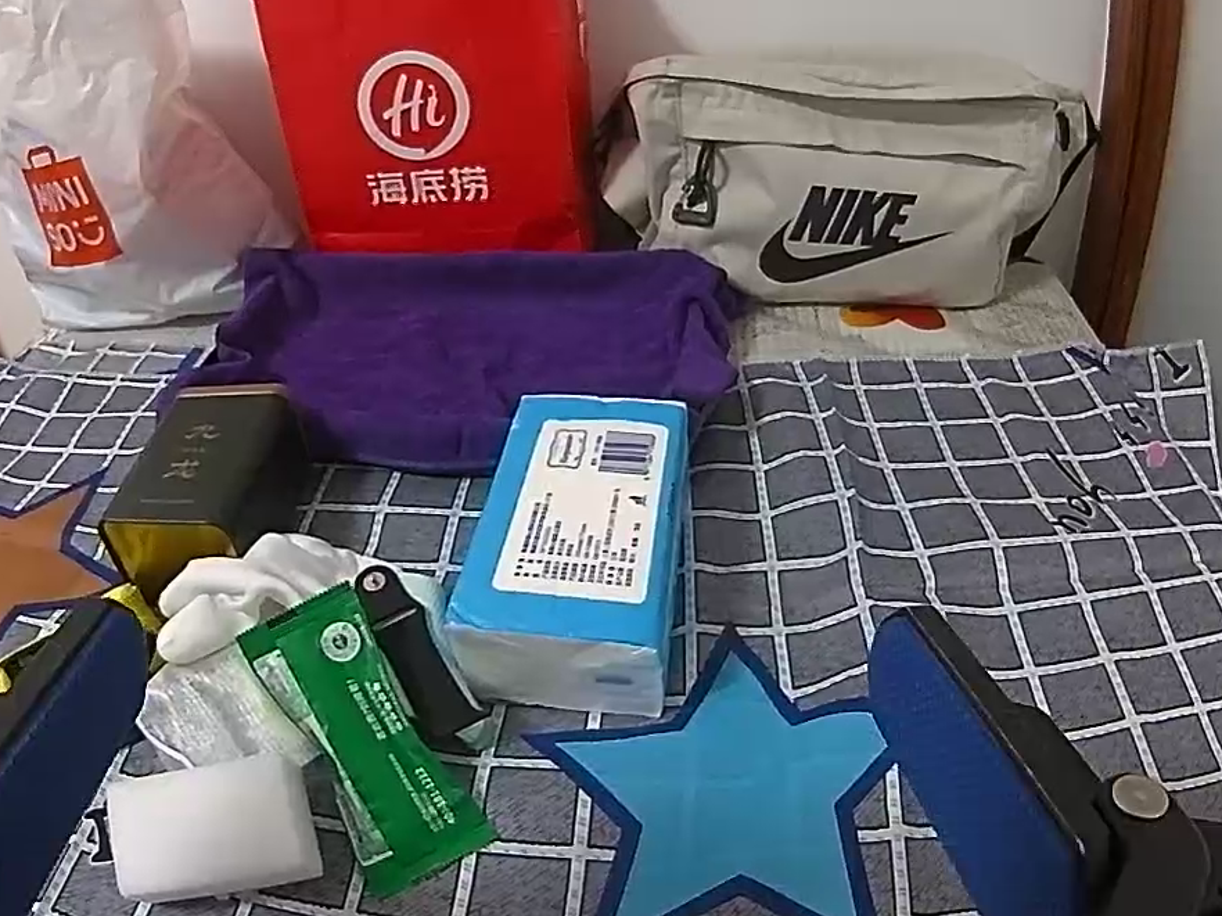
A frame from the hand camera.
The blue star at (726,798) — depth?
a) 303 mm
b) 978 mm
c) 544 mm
a) 303 mm
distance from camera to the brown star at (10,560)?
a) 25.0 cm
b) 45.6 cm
b) 45.6 cm
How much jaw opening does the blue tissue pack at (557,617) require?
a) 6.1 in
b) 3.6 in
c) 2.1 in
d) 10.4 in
b) 3.6 in
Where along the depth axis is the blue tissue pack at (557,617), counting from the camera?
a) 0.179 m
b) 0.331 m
b) 0.331 m
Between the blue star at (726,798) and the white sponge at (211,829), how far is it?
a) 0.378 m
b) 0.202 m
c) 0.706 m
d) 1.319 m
b) 0.202 m
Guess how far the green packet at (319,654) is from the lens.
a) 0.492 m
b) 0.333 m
b) 0.333 m
